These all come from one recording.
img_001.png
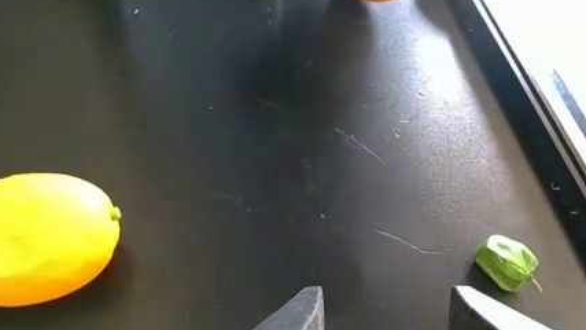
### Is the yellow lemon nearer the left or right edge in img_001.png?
left

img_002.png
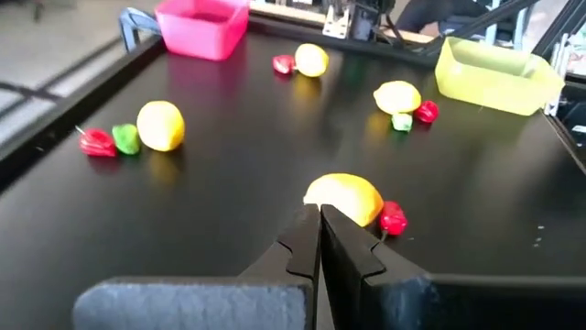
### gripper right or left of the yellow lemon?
left

